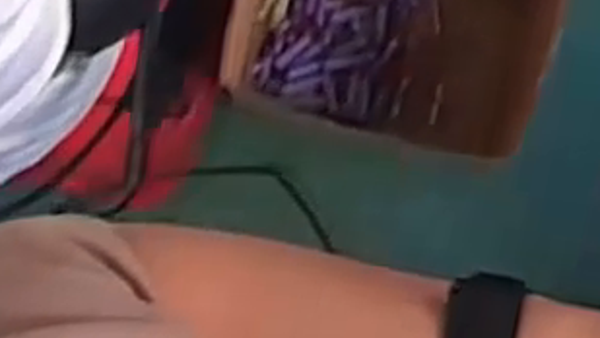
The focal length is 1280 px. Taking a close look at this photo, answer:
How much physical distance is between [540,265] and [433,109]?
21.3 centimetres

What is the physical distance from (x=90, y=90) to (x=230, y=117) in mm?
431

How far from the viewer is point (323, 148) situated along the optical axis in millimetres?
1361

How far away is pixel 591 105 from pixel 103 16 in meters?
0.725

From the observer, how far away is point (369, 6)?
1440mm

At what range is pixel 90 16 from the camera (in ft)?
2.714

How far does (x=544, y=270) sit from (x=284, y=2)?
41.8 cm

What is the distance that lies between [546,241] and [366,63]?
0.285 m

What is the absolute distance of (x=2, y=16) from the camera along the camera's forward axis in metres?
0.713

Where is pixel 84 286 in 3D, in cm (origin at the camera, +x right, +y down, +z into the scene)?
(-6.5, 3.6, 39.7)

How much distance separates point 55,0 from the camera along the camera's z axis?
787 mm

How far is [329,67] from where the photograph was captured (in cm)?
144.8

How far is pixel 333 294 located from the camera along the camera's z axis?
0.450 m

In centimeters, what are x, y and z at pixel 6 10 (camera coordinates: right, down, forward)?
(-16.0, -8.7, 71.5)

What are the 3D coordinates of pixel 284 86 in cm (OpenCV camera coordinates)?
(-1.7, -9.4, 145.2)

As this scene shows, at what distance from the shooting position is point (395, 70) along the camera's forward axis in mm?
1447

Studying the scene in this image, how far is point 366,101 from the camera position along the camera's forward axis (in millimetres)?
1449
